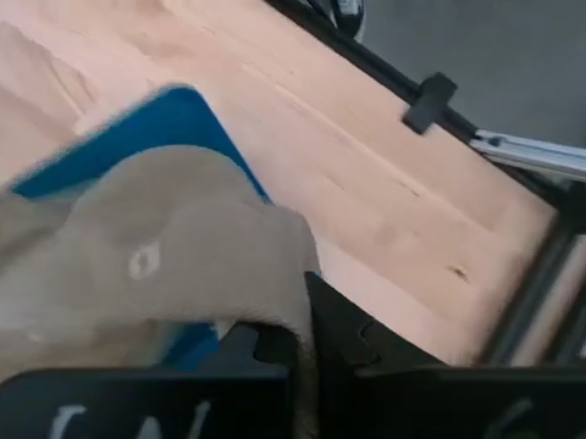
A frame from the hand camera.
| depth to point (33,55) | 12.7 in. |
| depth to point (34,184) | 10.7 in. |
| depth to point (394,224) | 14.9 in. |
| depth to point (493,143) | 15.6 in. |
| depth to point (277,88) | 14.3 in. |
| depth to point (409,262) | 14.9 in. |
